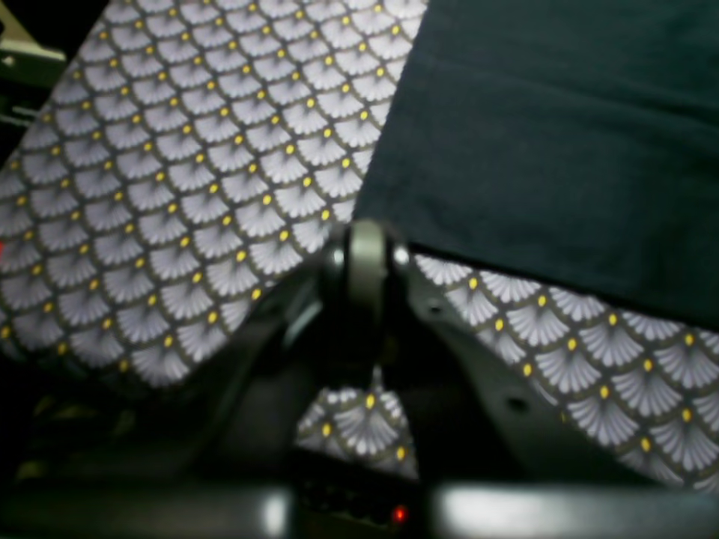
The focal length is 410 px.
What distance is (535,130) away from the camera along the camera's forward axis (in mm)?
268

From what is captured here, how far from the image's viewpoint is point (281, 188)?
0.261 meters

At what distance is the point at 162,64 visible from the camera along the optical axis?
30.2 centimetres

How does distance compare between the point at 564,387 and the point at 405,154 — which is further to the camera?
the point at 405,154

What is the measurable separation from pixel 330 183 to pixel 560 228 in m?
0.142

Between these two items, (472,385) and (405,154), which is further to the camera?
(405,154)

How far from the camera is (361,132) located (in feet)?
0.900

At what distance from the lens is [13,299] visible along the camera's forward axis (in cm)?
24.0

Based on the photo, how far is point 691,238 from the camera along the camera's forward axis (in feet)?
0.779

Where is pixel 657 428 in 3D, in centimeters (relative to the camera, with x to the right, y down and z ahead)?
(14.9, 8.0, 20.3)

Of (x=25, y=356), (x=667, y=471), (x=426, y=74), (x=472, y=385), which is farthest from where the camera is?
(x=426, y=74)

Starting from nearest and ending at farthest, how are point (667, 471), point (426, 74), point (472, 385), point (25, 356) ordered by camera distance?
point (472, 385) < point (667, 471) < point (25, 356) < point (426, 74)

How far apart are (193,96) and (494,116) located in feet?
0.693

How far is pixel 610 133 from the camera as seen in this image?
10.43 inches

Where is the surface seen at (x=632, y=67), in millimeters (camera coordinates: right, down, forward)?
(188, -139, 281)

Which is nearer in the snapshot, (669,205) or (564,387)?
(564,387)

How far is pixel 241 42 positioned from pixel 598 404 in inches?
13.24

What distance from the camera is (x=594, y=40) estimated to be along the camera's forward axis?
0.291 metres

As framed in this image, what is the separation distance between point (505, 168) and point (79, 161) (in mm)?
284

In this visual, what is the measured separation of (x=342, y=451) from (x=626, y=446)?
141 mm

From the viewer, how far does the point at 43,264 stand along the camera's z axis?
248 millimetres

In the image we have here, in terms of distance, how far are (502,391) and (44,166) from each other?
32.9cm

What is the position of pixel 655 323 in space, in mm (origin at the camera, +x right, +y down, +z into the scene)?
(161, 30, 221)
